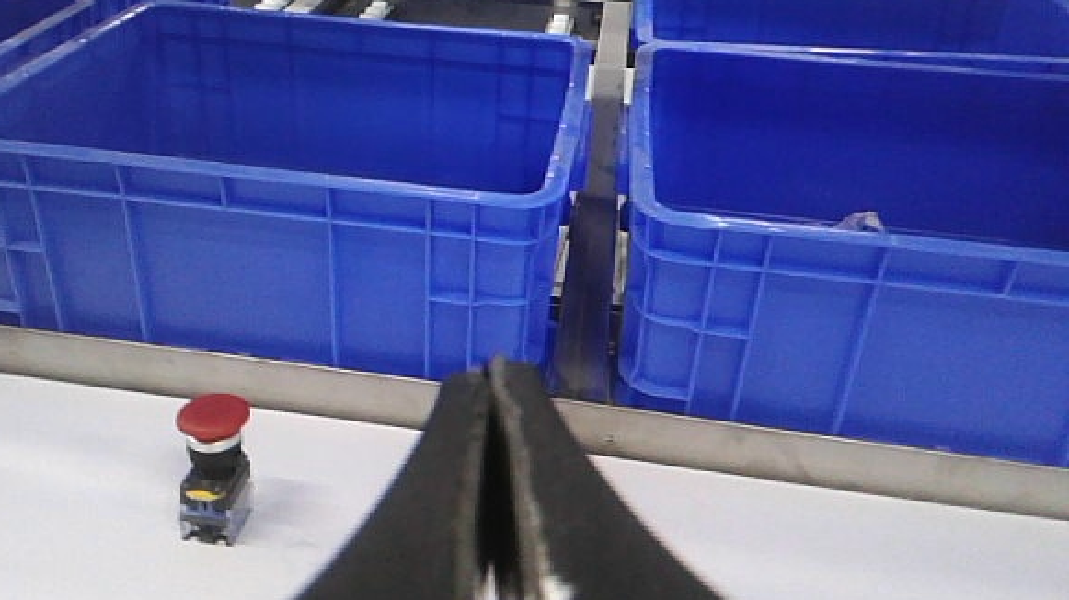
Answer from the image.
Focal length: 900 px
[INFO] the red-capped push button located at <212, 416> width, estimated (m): 0.037
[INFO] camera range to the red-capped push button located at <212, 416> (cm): 49.1
